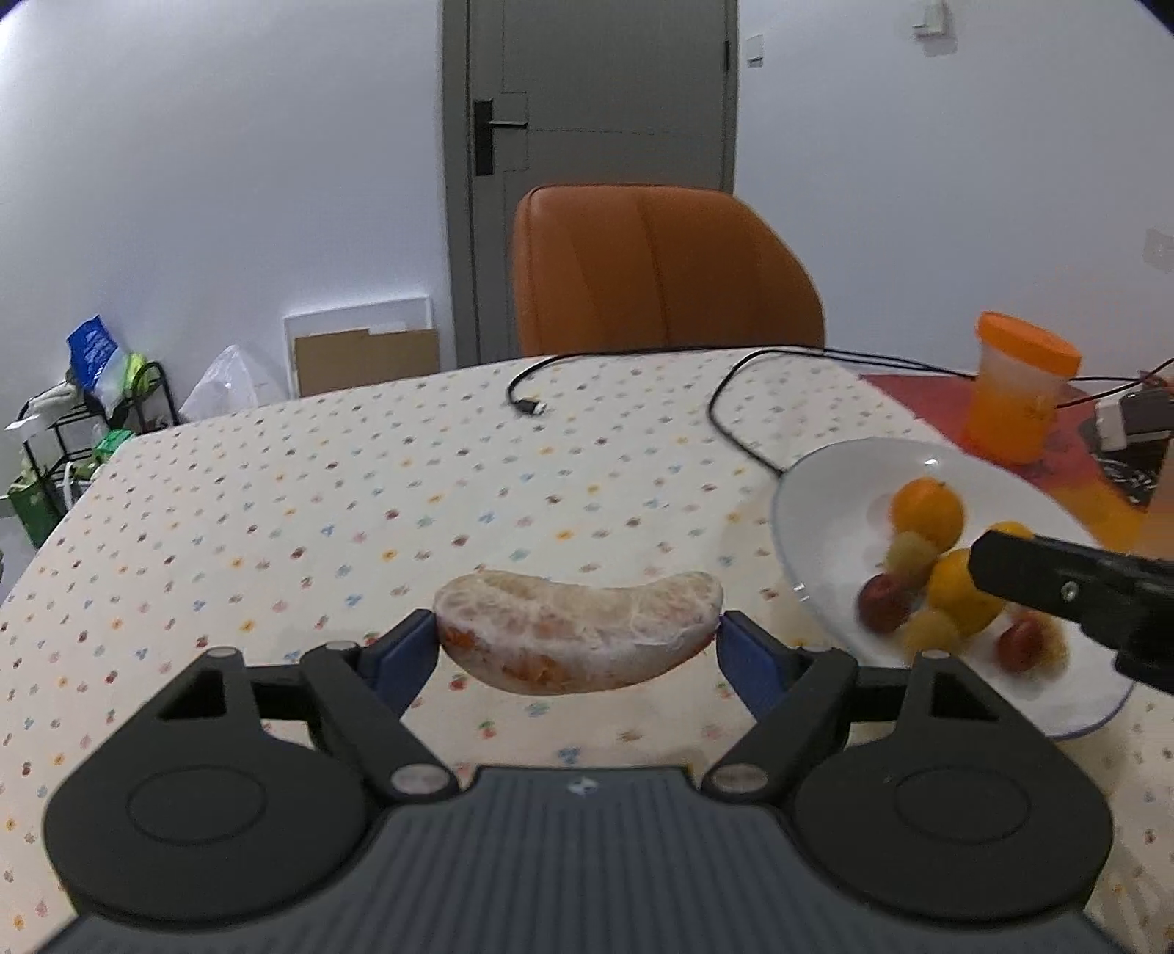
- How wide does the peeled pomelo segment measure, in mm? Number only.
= 27
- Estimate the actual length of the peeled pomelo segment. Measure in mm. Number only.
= 70
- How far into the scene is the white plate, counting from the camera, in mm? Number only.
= 256
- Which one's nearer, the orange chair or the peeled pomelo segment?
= peeled pomelo segment
